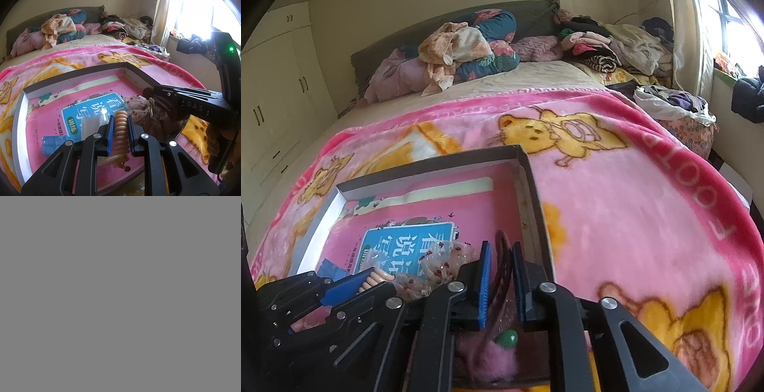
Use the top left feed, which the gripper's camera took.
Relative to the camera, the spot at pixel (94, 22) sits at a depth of 50 in.
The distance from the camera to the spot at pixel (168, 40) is 53 in.
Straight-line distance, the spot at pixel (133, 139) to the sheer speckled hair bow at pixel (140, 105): 3 in.
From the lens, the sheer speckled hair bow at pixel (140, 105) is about 6 in away.
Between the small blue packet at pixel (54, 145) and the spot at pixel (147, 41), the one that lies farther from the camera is the spot at pixel (147, 41).
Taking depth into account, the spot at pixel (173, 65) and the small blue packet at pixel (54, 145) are 19 in apart.
